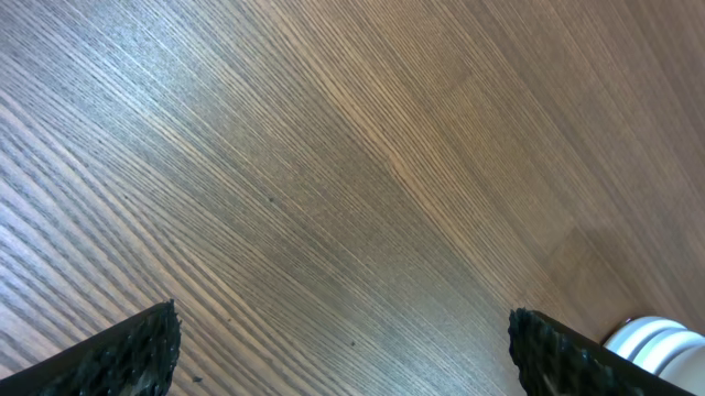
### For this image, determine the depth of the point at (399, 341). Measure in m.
0.247 m

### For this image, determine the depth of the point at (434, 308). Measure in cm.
25.6 cm

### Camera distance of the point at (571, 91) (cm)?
29.8 cm

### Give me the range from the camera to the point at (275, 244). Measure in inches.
8.4 in

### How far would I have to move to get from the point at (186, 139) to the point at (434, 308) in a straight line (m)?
0.196 m

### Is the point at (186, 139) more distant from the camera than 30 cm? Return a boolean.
false

